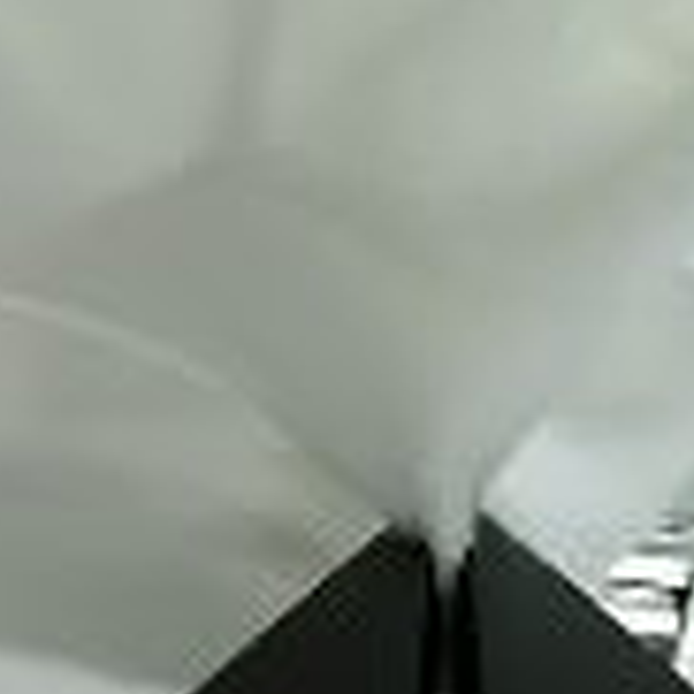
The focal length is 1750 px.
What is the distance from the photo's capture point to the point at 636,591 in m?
0.383

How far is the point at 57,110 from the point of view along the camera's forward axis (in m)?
0.304

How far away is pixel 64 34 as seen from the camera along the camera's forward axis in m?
0.300

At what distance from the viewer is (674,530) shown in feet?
1.236

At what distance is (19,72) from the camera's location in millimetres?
302
